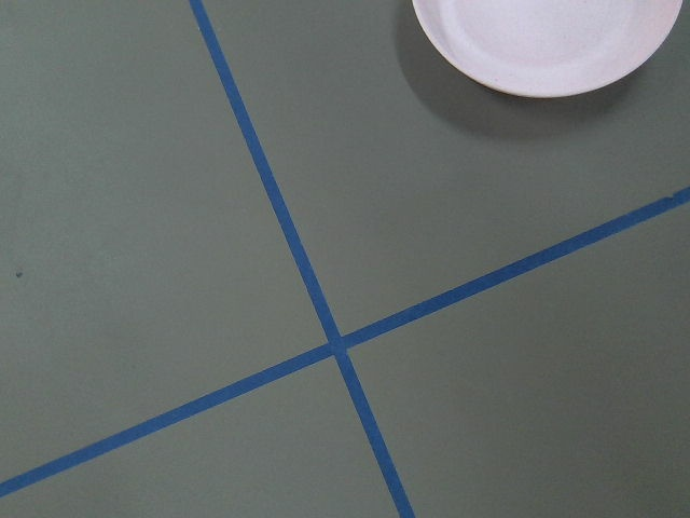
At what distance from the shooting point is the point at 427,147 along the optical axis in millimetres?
390

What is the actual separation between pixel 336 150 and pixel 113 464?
0.297 meters

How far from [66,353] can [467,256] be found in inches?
12.71

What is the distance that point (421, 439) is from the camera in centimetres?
36.5

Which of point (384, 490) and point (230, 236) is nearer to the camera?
point (384, 490)

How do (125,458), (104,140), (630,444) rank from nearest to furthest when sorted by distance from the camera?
(630,444) < (125,458) < (104,140)

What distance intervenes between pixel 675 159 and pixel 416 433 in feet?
0.919

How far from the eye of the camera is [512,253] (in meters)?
0.375

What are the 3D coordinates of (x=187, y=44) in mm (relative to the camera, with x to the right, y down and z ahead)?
(-132, -181, 418)

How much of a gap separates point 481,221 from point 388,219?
0.230 ft

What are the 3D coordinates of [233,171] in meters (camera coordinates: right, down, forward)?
(-0.089, -0.072, 0.401)

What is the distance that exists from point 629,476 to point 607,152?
0.769 feet

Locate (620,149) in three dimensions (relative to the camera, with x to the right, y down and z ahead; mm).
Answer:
(207, -84, 376)

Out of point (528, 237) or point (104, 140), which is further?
point (104, 140)

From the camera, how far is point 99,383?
39.0cm

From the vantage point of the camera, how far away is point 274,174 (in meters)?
0.398

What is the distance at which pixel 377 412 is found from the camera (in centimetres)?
37.0

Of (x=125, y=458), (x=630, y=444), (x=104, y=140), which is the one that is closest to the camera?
(x=630, y=444)

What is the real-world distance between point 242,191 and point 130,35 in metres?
0.171

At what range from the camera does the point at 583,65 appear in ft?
1.232

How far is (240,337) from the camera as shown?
1.263ft

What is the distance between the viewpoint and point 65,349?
15.60 inches

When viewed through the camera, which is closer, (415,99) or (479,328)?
(479,328)
